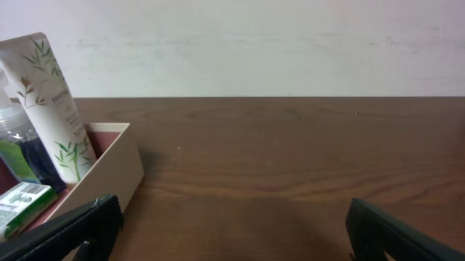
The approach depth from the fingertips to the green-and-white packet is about 0.157 m.
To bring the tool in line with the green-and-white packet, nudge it left.
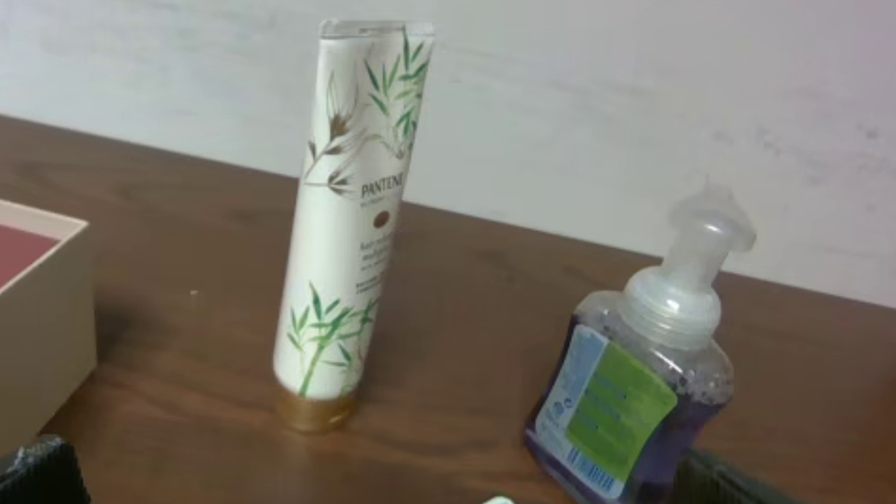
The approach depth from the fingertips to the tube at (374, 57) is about 0.192 m.
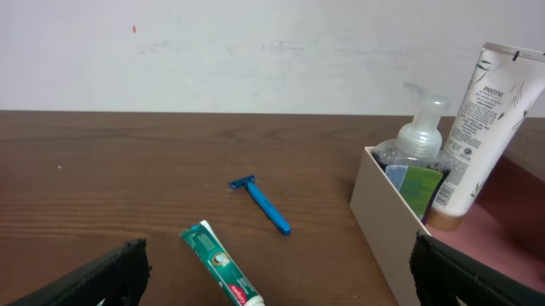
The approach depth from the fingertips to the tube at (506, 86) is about 0.186 m.
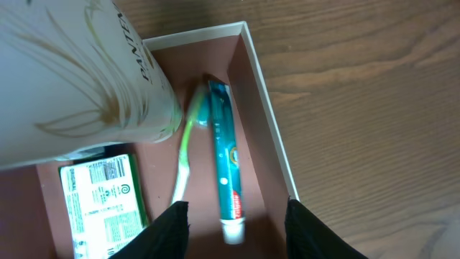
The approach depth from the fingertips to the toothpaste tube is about 0.094 m.
